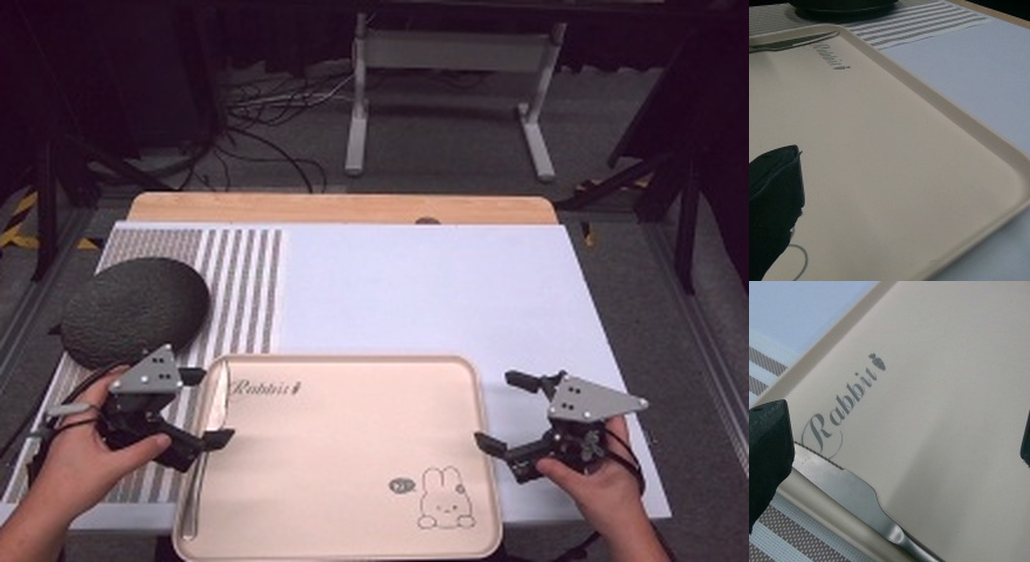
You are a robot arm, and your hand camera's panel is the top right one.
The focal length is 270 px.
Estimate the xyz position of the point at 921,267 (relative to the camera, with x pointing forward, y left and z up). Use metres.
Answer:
(0.150, -0.018, -0.071)

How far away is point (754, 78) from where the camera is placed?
0.309 metres

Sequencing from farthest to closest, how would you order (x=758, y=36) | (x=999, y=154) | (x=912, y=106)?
(x=758, y=36) > (x=912, y=106) > (x=999, y=154)

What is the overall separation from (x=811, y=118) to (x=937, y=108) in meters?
0.118

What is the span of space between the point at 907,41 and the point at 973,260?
1.061 ft

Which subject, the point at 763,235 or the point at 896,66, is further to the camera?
the point at 896,66

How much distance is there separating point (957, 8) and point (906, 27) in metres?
0.159

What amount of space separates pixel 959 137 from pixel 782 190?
0.598ft

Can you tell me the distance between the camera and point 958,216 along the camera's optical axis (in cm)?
17.4

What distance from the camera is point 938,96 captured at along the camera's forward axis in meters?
0.260

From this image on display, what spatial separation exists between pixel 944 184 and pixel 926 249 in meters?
0.051

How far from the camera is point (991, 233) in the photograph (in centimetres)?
15.5

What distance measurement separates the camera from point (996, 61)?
34.8cm

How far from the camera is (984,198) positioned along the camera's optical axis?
184 mm

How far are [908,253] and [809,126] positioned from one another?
0.143 meters

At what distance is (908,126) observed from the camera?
243mm

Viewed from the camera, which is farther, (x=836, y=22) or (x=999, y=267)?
(x=836, y=22)

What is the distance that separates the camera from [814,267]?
0.152 meters

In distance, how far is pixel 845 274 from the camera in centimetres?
14.9

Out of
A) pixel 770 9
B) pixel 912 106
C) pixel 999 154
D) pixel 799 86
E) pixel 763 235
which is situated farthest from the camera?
pixel 770 9

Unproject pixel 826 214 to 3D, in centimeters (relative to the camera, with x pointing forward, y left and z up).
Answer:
(17.7, 4.0, -4.8)

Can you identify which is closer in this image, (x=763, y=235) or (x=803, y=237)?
(x=763, y=235)

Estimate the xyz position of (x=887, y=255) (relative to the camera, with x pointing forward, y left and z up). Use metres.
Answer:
(0.156, 0.001, -0.066)
